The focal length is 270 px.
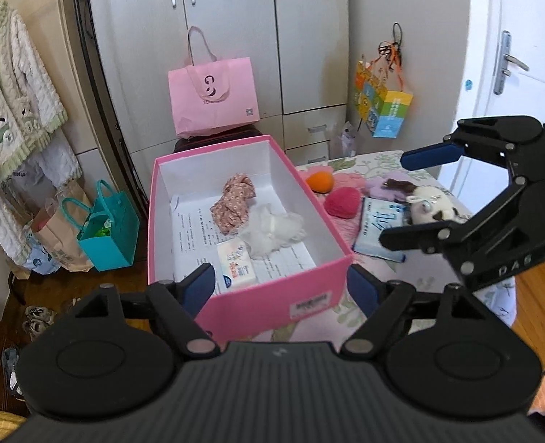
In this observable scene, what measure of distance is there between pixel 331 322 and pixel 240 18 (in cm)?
103.3

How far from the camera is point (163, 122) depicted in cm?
98.3

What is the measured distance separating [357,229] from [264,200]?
17.2cm

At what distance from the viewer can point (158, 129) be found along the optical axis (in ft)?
3.253

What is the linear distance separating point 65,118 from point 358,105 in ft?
3.934

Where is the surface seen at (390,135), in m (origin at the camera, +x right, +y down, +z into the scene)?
(0.429, -0.310, 0.882)

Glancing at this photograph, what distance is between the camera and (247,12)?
0.793 m

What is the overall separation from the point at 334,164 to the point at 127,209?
91.8 cm

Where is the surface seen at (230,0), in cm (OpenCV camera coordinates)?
(-16.1, -81.1, 73.8)

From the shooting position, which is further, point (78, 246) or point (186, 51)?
point (78, 246)

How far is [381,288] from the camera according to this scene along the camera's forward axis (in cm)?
10.6

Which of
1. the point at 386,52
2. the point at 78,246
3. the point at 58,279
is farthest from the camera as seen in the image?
the point at 58,279

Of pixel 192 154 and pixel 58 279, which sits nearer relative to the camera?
pixel 192 154

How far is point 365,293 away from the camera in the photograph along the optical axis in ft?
0.390

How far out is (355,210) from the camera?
432 millimetres

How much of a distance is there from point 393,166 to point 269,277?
0.391 m

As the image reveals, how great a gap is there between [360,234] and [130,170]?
1.097 m

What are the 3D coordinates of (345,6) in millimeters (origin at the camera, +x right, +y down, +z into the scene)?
(314, -926, 860)

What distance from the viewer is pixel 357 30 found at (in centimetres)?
92.7

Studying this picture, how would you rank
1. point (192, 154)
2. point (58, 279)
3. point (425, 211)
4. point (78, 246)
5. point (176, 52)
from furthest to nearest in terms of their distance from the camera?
point (58, 279), point (78, 246), point (176, 52), point (192, 154), point (425, 211)

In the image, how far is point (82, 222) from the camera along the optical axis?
960mm

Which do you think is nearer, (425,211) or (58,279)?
(425,211)

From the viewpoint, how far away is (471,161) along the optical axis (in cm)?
72.9
